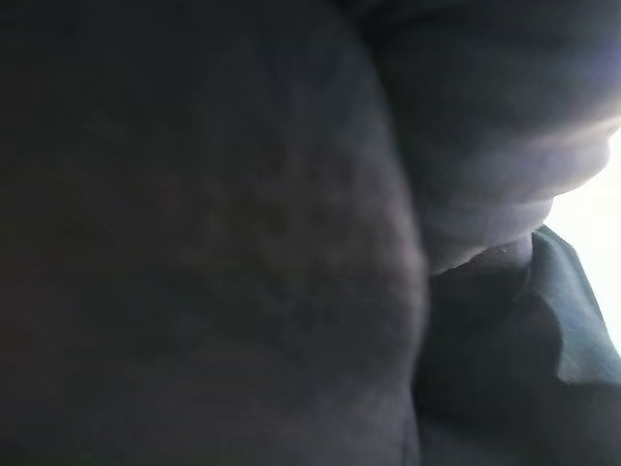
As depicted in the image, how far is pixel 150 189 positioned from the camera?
5.0cm

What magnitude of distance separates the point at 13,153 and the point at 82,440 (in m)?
0.042

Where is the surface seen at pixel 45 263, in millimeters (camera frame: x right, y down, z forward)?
(-39, 2, 43)

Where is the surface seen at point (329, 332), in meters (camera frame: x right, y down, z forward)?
(0.003, 0.018, 0.067)

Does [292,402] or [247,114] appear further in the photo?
[247,114]

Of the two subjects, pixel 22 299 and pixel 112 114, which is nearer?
pixel 22 299

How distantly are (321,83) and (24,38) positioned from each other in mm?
59

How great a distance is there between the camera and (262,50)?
0.227 ft

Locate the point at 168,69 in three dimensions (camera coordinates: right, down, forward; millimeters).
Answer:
(-30, -37, 62)

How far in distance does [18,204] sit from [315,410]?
59 millimetres

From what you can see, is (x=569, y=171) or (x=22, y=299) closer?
(x=22, y=299)

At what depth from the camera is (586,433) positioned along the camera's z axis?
0.071 m

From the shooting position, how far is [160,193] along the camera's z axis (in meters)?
0.050

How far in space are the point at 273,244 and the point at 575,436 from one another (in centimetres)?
8.2

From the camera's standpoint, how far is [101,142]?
0.206ft

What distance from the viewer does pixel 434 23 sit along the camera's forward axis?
0.192 ft

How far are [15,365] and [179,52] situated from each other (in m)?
0.062

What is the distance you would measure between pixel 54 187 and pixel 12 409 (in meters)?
0.031

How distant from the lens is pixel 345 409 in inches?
2.99

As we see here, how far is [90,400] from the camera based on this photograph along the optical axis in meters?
0.044

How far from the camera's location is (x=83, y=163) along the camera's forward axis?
52mm
